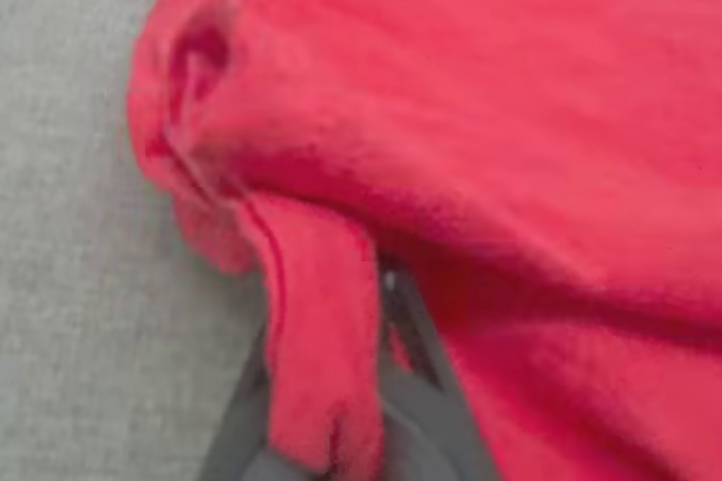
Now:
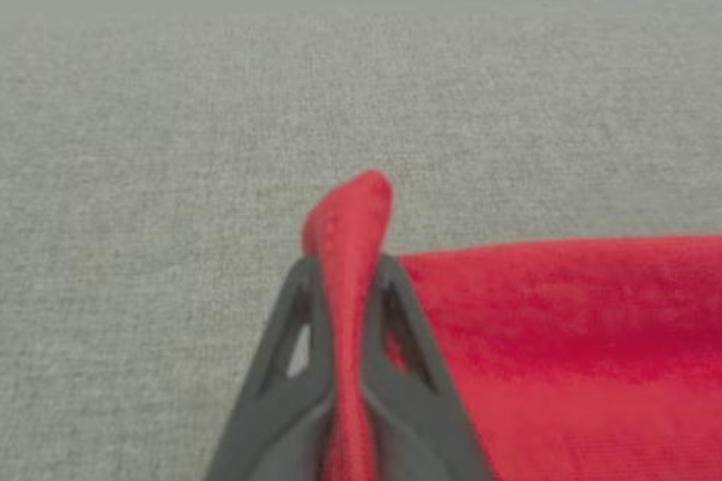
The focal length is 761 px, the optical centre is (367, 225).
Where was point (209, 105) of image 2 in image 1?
out of view
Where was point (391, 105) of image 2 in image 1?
out of view
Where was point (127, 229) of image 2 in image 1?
out of view
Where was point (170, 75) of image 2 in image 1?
out of view
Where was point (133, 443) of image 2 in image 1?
out of view
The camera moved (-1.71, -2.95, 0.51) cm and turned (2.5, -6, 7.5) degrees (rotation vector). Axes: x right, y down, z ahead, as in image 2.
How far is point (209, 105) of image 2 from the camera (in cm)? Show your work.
Same point in image 1: out of view, so can't triangulate
Depth ≈ 23.8 cm
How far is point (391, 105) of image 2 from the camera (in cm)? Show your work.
Same point in image 1: out of view, so can't triangulate
Depth ≈ 23.6 cm
